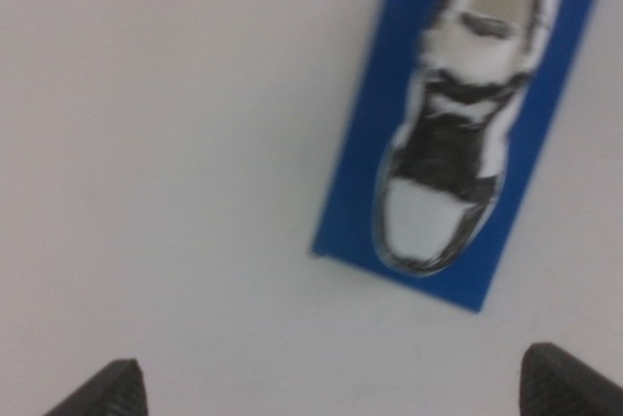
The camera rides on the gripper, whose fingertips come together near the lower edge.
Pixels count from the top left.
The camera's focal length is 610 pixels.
| Aim at the shoe at (x=485, y=38) image vertical direction | Up |
| the shoe at (x=485, y=38) depth along approach from the fingertips | 149 millimetres |
| lateral correction for the shoe at (x=485, y=38) | Right |
